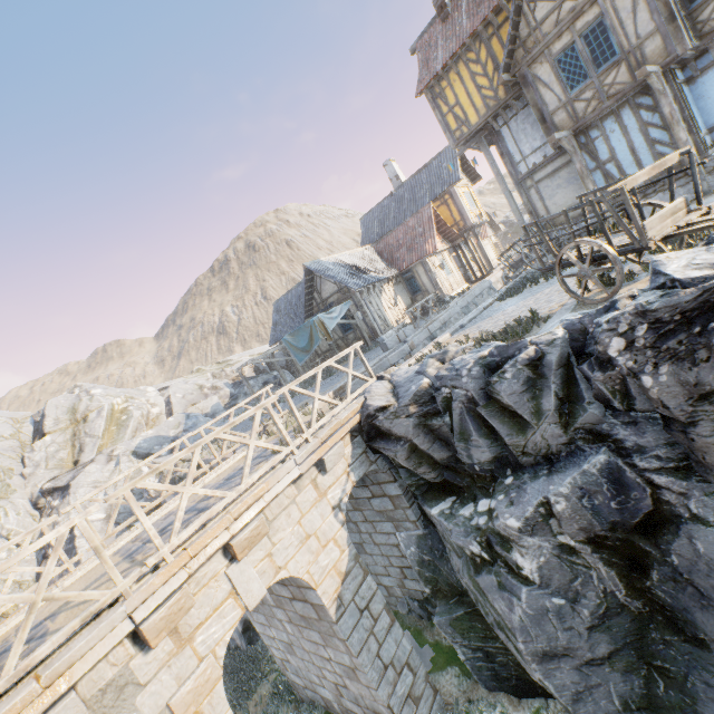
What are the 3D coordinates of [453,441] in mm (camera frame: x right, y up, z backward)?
(1918, -1674, -7094)

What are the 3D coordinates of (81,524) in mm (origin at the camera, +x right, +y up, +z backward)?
(-3316, -2025, -4305)

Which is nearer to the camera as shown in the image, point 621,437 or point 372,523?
point 621,437

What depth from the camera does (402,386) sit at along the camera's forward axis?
776cm

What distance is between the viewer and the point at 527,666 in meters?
6.09

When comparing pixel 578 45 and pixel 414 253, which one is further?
pixel 414 253

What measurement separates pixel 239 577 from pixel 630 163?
652 inches

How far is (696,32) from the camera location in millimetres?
10672

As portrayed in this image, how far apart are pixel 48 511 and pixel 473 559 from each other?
21.4 m

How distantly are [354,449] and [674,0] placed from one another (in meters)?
15.4

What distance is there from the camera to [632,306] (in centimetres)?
470

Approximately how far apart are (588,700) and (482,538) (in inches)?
110

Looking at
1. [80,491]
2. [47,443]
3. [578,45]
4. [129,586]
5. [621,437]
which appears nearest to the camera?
[129,586]

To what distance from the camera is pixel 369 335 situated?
21625 mm

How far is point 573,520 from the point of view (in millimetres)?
5383

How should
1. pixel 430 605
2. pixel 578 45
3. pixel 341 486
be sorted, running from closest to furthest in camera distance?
pixel 341 486
pixel 430 605
pixel 578 45

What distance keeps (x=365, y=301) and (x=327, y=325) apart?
342 centimetres

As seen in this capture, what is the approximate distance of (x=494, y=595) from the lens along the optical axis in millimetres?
6301

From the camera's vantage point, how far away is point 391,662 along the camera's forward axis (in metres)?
6.92

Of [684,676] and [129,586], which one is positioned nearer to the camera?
[129,586]

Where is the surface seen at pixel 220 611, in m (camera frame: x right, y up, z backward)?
(-2.00, -3.73, -5.22)

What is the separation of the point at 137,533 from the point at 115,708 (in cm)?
390

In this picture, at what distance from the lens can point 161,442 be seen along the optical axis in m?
21.2
